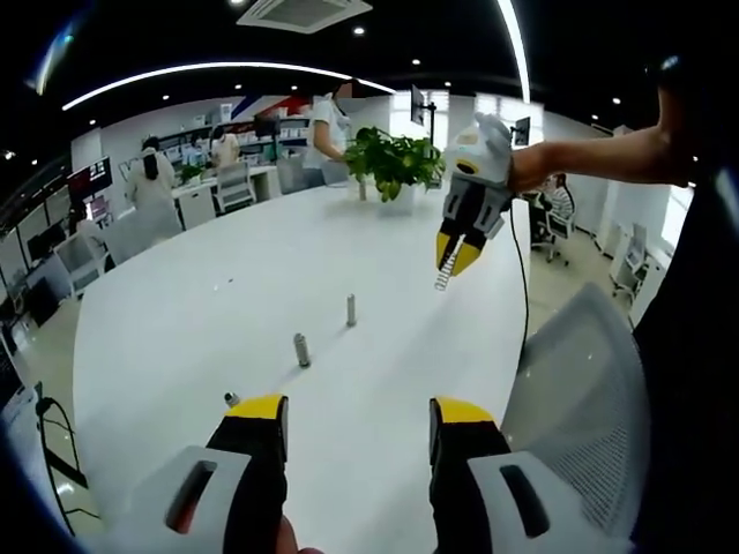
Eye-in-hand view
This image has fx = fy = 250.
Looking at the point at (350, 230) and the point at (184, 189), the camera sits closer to the point at (350, 230).
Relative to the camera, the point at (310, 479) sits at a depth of 193 mm.
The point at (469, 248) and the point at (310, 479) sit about 319 mm from each other.
